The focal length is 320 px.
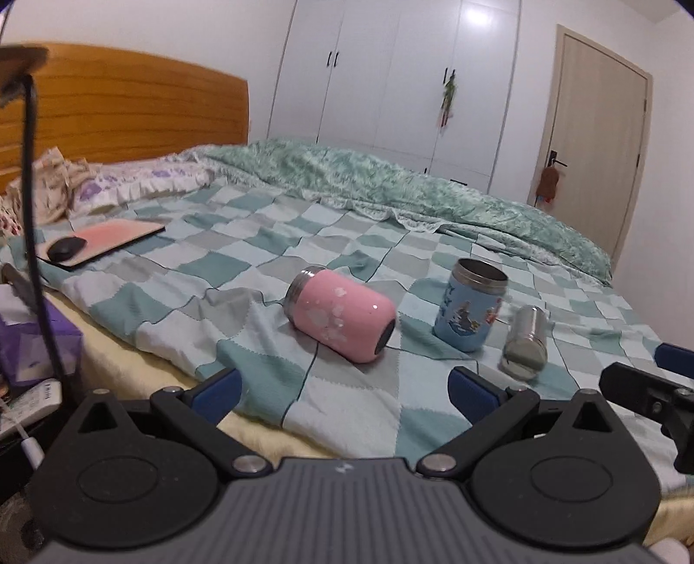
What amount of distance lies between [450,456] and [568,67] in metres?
2.623

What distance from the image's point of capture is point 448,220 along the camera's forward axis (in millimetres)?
1039

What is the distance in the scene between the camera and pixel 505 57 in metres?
1.589

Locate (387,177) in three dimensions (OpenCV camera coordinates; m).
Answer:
(0.154, -0.432, 1.187)

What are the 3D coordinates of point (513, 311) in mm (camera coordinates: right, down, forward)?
(319, 40, 564)

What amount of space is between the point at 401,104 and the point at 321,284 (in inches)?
81.58

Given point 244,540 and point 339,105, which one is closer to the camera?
point 244,540

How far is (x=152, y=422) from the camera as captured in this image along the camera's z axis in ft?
0.265

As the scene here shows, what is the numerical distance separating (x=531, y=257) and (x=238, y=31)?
204.0cm

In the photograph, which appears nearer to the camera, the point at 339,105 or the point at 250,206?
the point at 250,206

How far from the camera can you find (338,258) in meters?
0.644

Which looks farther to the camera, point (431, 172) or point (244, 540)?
point (431, 172)

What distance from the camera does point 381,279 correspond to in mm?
580

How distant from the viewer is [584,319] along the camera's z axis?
59.8 centimetres

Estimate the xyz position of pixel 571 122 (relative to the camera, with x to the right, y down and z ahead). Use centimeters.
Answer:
(155.5, -115.9, 161.9)

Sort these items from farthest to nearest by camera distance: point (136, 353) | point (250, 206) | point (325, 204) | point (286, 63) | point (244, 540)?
1. point (286, 63)
2. point (325, 204)
3. point (250, 206)
4. point (136, 353)
5. point (244, 540)

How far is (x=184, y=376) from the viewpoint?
0.921 ft

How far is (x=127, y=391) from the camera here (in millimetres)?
249

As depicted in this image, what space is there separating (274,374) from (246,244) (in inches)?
15.44

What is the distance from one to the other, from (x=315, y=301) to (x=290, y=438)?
14.9 cm

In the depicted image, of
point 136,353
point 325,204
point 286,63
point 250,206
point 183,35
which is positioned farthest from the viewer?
point 286,63

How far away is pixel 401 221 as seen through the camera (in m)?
0.993

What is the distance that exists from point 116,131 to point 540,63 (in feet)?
8.240
